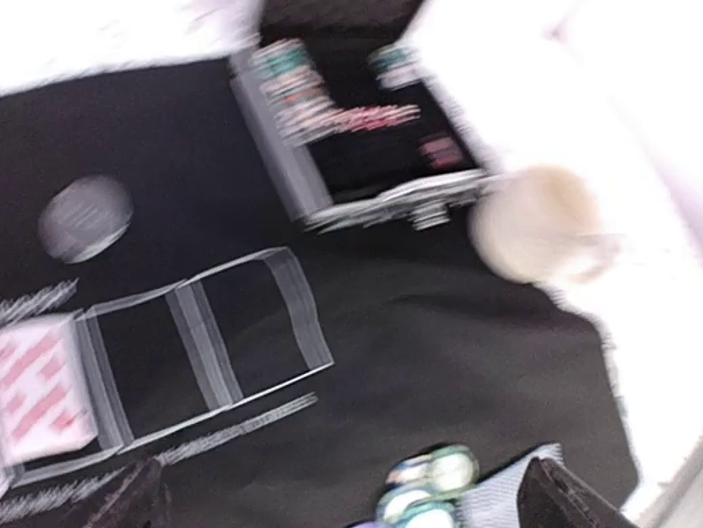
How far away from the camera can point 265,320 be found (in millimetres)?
312

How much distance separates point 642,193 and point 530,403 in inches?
16.88

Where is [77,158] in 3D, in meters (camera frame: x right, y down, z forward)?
(-0.218, -0.083, 0.314)

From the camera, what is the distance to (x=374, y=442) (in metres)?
0.302

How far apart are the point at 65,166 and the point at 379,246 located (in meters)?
0.264

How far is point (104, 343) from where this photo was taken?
267 millimetres

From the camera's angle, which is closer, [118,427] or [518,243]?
[118,427]

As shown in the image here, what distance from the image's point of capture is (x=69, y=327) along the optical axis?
260 millimetres

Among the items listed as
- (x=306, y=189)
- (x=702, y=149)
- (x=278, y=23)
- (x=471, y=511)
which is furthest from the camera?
(x=702, y=149)

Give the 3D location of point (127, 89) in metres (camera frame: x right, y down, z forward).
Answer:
(-0.202, -0.157, 0.361)

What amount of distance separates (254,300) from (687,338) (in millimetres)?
537

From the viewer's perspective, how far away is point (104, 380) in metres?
0.257

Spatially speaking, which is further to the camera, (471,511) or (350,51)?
(350,51)

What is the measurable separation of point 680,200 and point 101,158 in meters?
0.845

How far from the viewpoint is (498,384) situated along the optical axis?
354mm

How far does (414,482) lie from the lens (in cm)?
29.2

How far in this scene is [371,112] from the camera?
0.423 meters

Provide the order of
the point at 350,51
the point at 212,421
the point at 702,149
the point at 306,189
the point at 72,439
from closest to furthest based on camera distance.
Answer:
the point at 72,439, the point at 212,421, the point at 306,189, the point at 350,51, the point at 702,149

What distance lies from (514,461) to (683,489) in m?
0.259

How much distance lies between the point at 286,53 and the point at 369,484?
36.5 cm

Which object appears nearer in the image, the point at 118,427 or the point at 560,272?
the point at 118,427

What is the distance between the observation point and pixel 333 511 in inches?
10.64

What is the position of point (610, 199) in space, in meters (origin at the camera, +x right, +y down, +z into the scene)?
(0.346, -0.085, 0.543)
